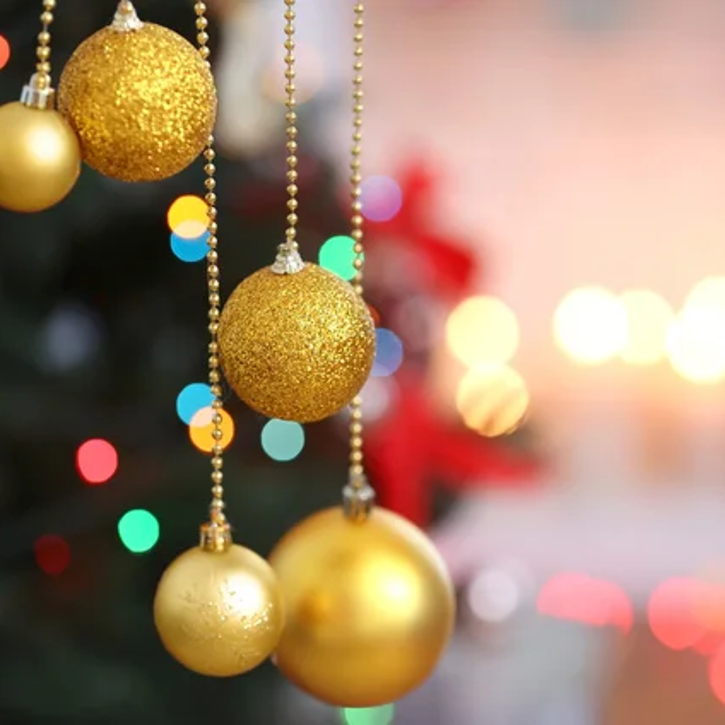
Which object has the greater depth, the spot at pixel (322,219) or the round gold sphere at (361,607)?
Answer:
the spot at pixel (322,219)
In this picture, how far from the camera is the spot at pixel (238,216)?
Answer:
91.9 centimeters
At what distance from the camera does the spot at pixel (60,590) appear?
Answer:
92.8 centimeters
